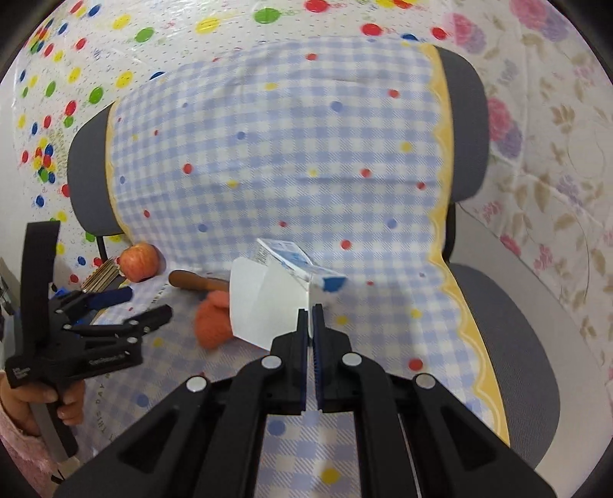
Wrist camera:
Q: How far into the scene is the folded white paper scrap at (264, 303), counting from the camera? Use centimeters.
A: around 12.8 centimeters
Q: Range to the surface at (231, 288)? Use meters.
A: around 0.131 meters
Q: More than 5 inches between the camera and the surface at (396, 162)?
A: yes
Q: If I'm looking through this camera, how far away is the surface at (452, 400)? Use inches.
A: around 2.1 inches
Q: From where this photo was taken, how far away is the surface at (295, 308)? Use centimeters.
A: around 12.8 centimeters
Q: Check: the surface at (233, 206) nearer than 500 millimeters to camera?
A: yes
